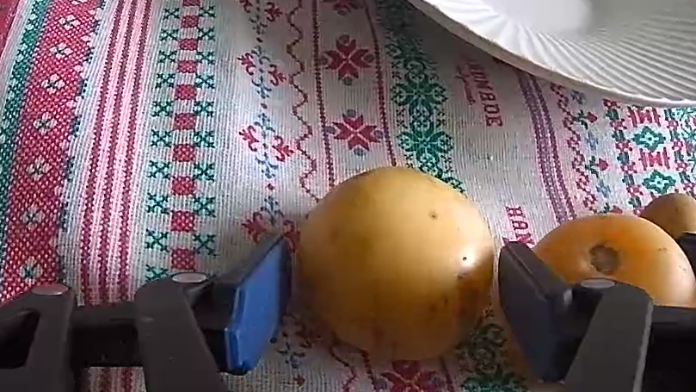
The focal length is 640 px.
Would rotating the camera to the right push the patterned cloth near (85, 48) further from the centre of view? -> Yes.
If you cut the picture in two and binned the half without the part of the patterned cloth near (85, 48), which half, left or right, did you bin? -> Right.
